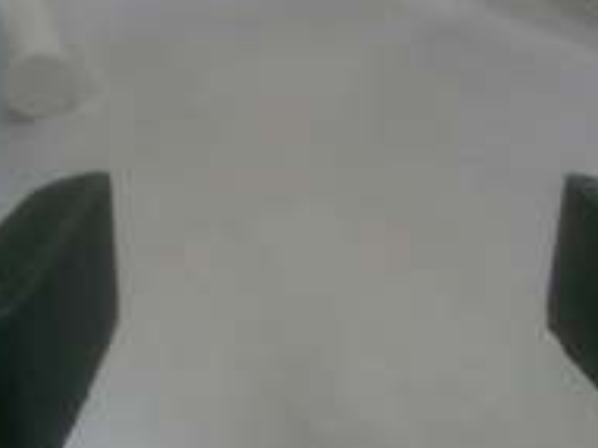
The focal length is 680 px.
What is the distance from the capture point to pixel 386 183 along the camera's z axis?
0.221m

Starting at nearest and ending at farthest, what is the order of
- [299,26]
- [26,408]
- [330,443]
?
[26,408], [330,443], [299,26]

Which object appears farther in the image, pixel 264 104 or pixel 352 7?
pixel 352 7

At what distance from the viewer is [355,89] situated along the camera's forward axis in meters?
0.252

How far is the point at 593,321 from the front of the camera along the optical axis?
9.3 centimetres

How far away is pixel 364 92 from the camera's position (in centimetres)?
25.1

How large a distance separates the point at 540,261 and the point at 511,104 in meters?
0.069

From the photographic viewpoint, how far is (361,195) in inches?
8.57

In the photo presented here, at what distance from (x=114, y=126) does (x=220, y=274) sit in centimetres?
7.9

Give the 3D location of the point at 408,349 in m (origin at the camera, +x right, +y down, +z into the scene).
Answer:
(0.029, 0.033, 0.183)

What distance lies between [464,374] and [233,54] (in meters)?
0.156

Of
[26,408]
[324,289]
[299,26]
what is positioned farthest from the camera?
[299,26]

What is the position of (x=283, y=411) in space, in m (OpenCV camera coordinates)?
(-0.004, 0.046, 0.173)

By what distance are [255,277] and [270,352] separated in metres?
0.025

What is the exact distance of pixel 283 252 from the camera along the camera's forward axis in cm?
20.5

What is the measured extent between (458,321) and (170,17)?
183mm

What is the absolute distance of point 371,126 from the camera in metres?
0.238

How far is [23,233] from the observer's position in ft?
0.271

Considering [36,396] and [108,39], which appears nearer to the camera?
[36,396]

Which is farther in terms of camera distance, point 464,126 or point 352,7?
point 352,7

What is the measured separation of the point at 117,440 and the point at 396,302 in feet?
0.267

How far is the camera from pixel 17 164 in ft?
0.766

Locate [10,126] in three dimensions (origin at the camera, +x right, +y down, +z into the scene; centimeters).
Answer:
(-10.7, -3.6, 24.6)
